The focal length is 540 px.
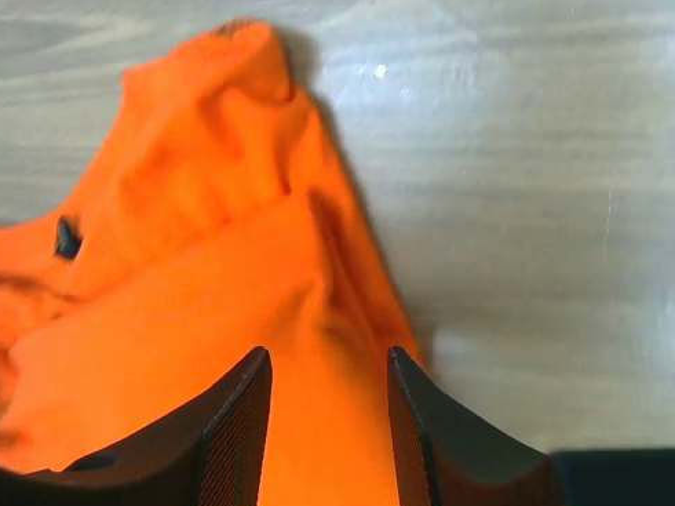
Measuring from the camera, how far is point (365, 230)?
169 mm

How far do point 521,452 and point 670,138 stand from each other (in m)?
0.100

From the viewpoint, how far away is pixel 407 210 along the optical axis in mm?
167

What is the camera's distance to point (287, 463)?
0.602 ft

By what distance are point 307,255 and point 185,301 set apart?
45 mm

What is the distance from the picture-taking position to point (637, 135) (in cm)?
13.7

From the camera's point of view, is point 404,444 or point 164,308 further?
point 164,308

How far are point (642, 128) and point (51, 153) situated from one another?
0.688 ft

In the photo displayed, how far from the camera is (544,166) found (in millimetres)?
148

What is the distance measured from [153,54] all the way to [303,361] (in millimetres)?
116

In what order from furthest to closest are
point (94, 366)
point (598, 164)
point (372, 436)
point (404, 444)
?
1. point (94, 366)
2. point (372, 436)
3. point (598, 164)
4. point (404, 444)

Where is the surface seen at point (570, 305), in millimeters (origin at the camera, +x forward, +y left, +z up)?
(154, -67, -15)

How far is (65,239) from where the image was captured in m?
0.212

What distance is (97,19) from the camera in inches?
7.68

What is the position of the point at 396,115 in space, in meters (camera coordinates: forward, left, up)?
(0.161, -0.017, 0.040)

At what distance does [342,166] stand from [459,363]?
2.87 inches

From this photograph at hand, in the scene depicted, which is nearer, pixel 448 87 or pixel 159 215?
pixel 448 87

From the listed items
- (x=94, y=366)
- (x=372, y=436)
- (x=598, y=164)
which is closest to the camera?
(x=598, y=164)

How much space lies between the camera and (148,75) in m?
0.173

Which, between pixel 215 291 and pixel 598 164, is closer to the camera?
pixel 598 164

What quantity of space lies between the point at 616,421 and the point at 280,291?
0.108 m

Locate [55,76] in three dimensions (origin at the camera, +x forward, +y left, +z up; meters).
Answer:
(0.209, 0.107, 0.066)

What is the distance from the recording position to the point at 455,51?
0.492 ft
